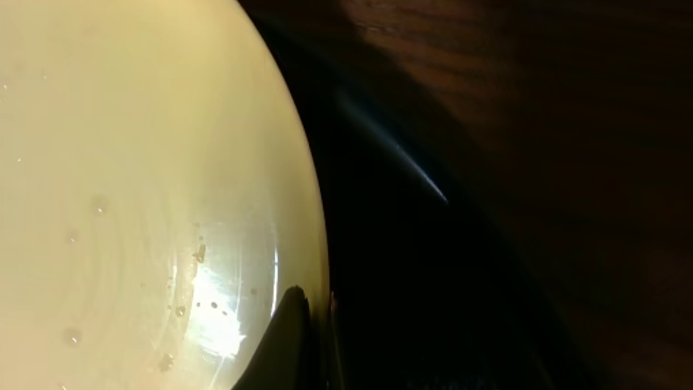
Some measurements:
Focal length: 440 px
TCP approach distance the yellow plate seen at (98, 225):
1.3 in
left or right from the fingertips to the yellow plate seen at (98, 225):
Left
